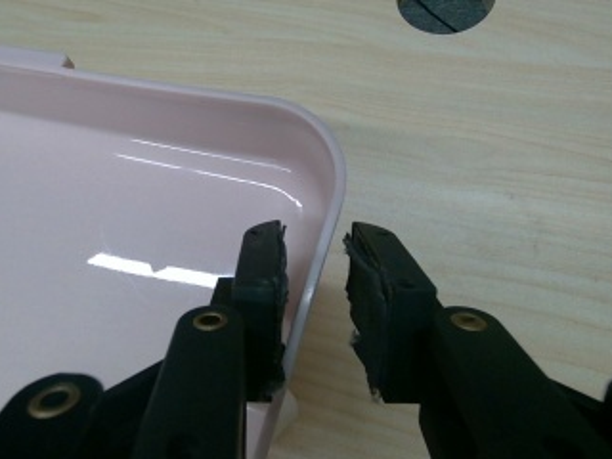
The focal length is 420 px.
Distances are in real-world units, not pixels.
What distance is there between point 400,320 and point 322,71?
181 millimetres

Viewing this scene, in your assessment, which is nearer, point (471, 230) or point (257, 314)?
point (257, 314)

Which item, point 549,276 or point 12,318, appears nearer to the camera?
point 12,318

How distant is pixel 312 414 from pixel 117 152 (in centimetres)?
14.0

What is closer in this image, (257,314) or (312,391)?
(257,314)

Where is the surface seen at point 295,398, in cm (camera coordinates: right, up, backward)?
(-0.5, -7.4, -18.3)

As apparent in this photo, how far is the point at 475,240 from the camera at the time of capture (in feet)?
0.626

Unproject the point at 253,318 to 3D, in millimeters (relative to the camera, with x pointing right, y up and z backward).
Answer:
(-10, -16, -75)

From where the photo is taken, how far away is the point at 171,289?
0.155 m

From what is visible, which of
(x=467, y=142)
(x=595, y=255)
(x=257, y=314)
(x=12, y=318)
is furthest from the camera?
(x=467, y=142)

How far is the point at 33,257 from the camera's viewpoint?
16.2cm

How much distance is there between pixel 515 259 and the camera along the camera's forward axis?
18.6 cm

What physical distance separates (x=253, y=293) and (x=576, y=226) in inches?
6.65

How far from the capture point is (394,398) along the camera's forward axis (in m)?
0.077

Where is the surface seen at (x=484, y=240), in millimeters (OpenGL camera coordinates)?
(79, -5, -190)

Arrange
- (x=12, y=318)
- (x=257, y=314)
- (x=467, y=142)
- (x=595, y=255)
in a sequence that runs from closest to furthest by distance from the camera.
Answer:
(x=257, y=314)
(x=12, y=318)
(x=595, y=255)
(x=467, y=142)

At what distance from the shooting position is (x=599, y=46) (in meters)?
0.207

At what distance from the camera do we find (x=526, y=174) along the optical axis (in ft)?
0.640

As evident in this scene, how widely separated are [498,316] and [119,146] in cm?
17.6

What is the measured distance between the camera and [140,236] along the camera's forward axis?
0.162 metres

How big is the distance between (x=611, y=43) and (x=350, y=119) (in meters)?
0.127

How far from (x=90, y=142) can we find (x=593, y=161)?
22.2cm

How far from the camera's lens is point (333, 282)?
0.637 feet
